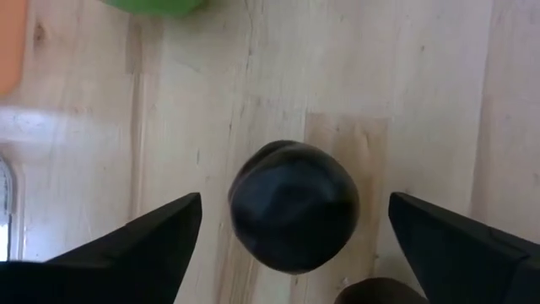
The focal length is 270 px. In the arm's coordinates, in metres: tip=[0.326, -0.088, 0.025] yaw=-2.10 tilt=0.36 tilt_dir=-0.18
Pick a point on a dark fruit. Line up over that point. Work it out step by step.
Dark fruit: pixel (293, 194)
Where the gripper would land: (297, 202)
Error right in the image ≈ -0.001 m
Error up in the image ≈ 0.005 m
Image right, in the arm's axes = (cos(yaw), sin(yaw)) = (cos(-2.10), sin(-2.10)) = (-0.505, -0.863)
Image up, in the arm's axes = (-sin(yaw), cos(yaw)) = (0.863, -0.505)
Move = error right × image right + error up × image up = -0.001 × (-0.505, -0.863) + 0.005 × (0.863, -0.505) = (0.005, -0.002) m
Goal = tip + move = (0.326, -0.088) + (0.005, -0.002) = (0.331, -0.090) m
Distance to move = √(0.005² + (-0.002)²) = 0.005 m
Lined up before the move (within 0.02 m)? 0.005 < 0.02, so yes
